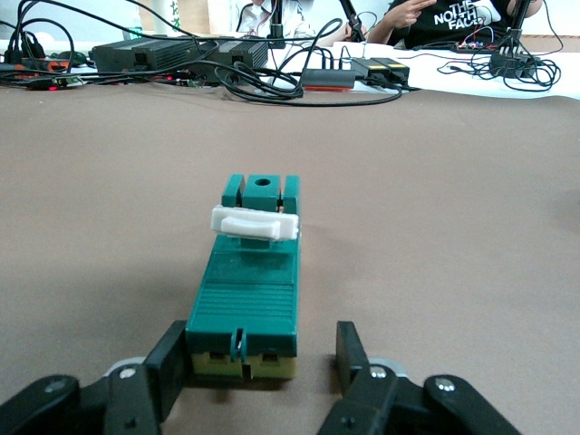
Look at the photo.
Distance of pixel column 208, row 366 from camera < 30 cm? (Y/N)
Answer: Y.
